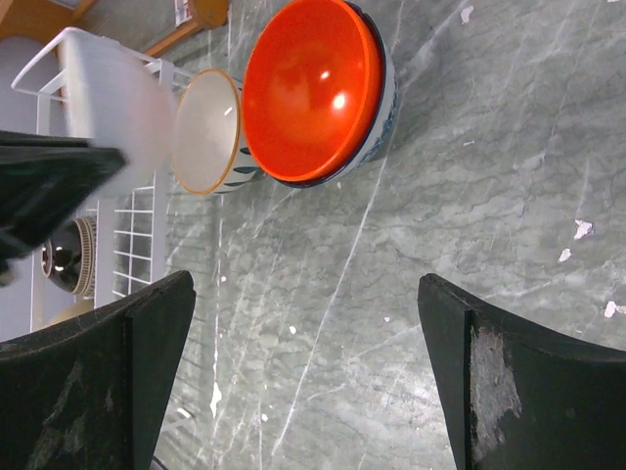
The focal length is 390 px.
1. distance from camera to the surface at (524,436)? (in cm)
About 7.7 cm.
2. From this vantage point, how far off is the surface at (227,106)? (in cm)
About 30.8 cm.
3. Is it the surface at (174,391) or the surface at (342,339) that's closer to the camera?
The surface at (342,339).
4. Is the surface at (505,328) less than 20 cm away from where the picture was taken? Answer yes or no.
Yes.
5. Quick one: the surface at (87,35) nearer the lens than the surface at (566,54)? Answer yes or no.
No.
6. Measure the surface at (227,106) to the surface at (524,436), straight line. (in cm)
About 29.5 cm.
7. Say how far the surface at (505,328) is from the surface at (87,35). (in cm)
About 29.9 cm.
